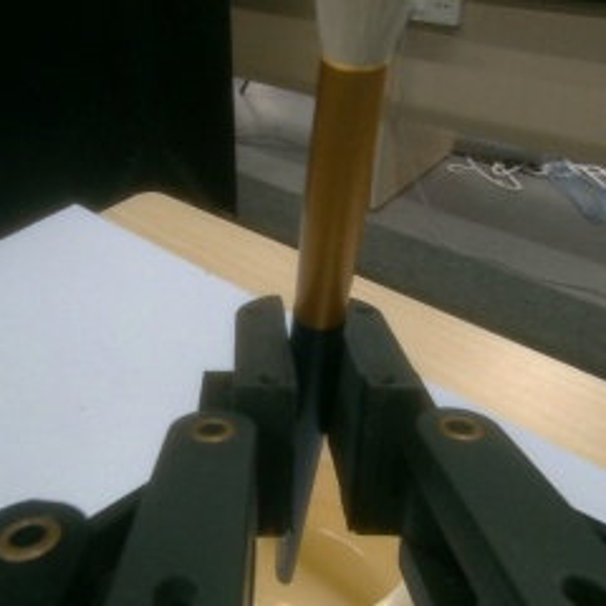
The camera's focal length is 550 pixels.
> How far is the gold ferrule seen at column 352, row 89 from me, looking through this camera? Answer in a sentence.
The gold ferrule seen at column 352, row 89 is at a depth of 6.8 centimetres.
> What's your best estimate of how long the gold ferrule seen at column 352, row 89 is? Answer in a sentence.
The longest measurement of the gold ferrule seen at column 352, row 89 is around 3.9 centimetres.
